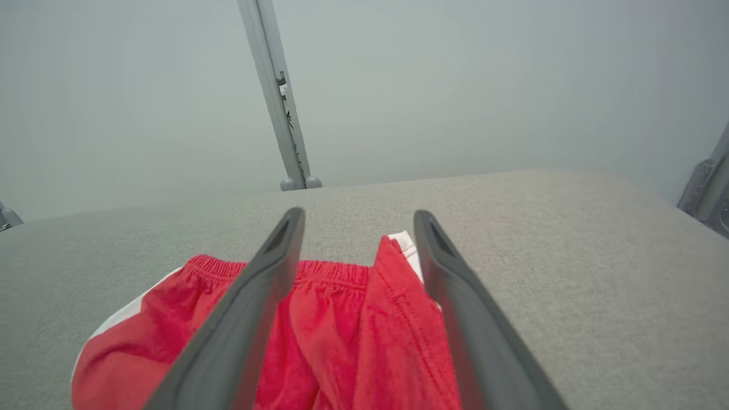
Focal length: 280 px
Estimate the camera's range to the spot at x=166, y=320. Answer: 0.189 m
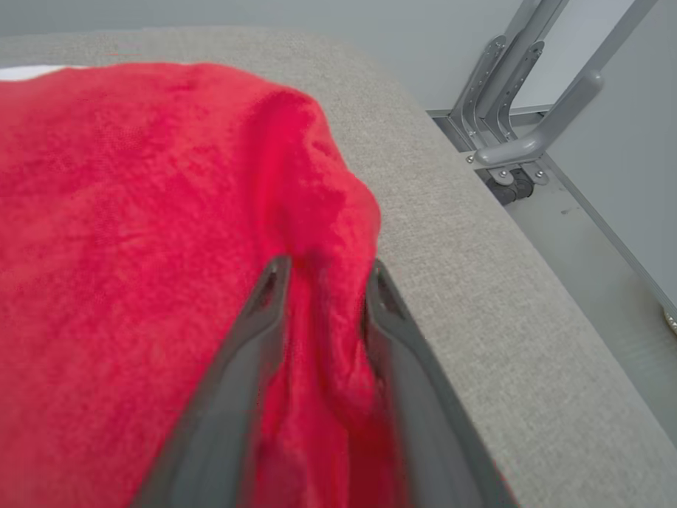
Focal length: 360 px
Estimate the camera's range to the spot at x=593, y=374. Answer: 0.154 m
